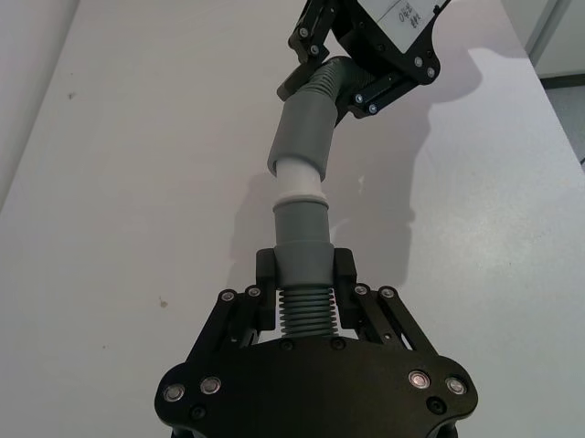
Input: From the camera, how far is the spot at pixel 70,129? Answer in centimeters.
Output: 34.1 cm
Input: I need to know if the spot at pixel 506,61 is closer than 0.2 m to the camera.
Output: no
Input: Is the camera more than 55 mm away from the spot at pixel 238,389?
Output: yes
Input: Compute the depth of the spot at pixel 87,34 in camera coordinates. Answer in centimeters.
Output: 41.1 cm
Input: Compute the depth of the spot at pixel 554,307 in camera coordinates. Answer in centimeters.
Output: 23.4 cm
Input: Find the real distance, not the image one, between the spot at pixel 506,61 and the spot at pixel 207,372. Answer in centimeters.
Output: 39.7 cm
